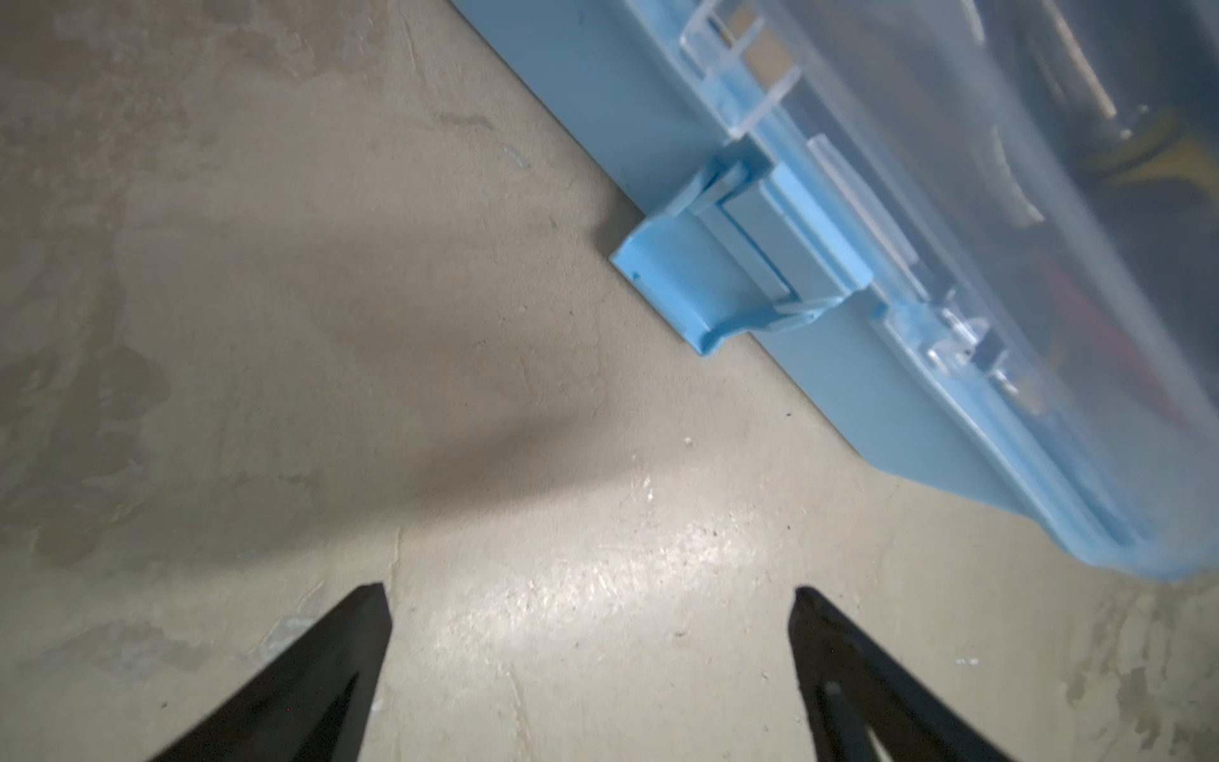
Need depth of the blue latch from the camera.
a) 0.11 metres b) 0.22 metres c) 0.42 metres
a) 0.11 metres
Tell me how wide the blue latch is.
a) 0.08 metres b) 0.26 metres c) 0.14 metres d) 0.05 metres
d) 0.05 metres
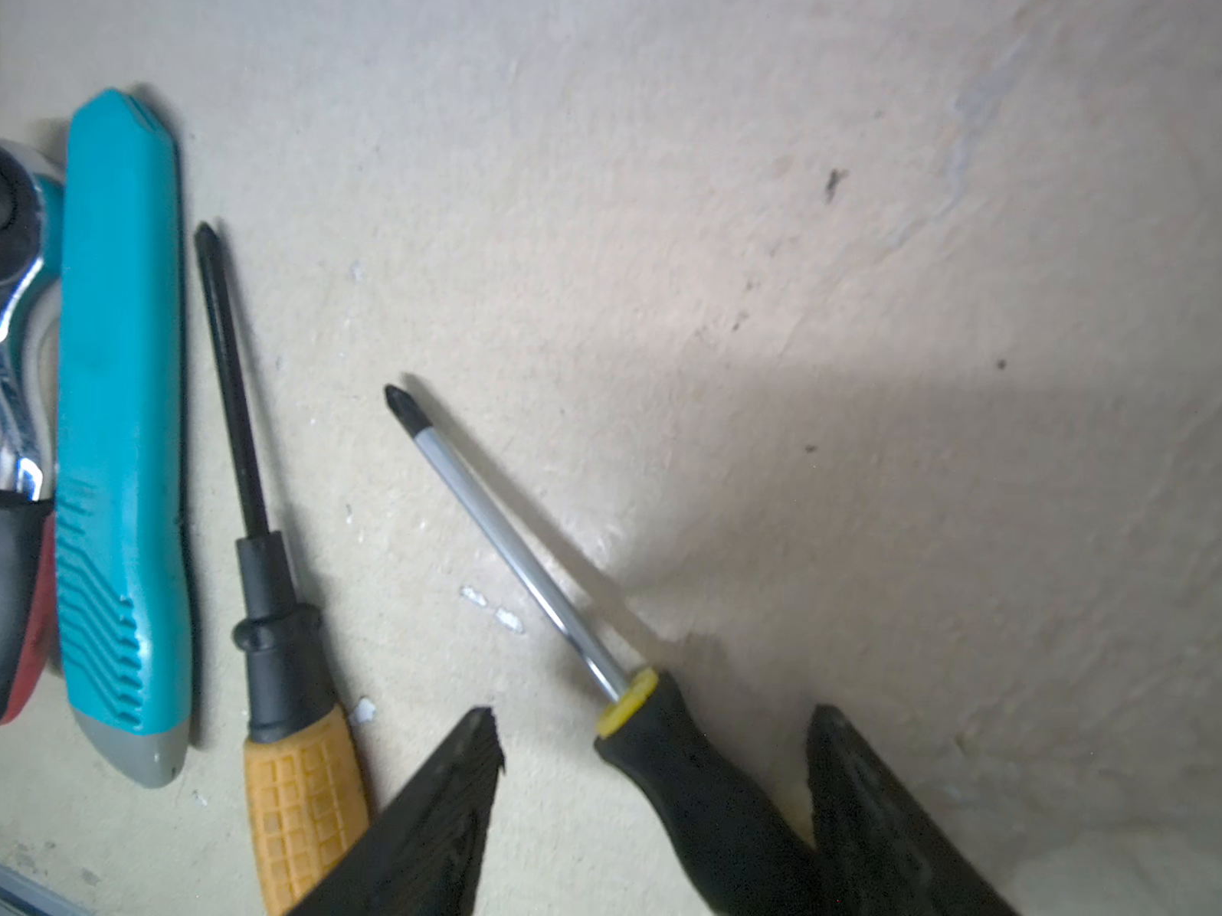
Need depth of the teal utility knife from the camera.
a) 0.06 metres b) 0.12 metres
b) 0.12 metres
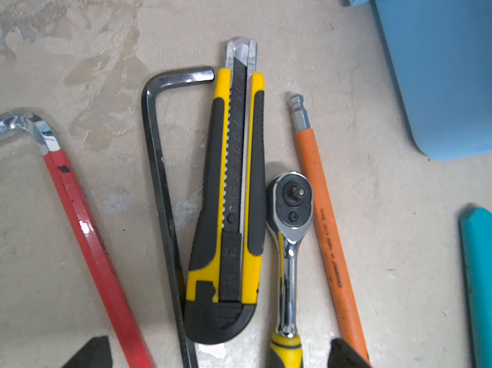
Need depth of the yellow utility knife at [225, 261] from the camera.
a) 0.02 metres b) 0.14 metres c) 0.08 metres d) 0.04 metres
b) 0.14 metres
